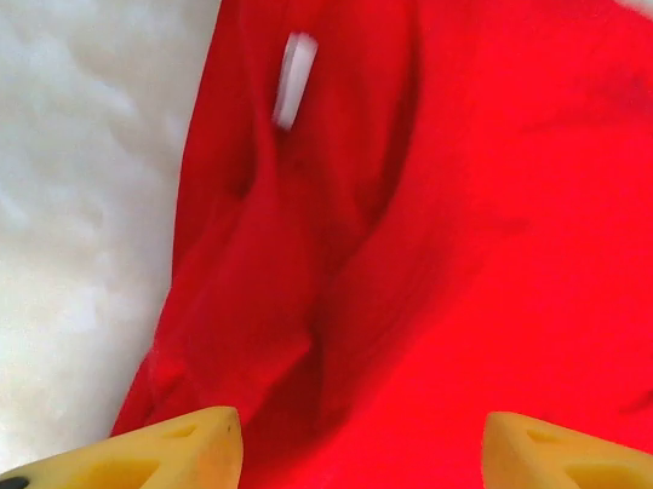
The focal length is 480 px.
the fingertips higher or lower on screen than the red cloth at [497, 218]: lower
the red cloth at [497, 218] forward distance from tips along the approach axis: 120 millimeters
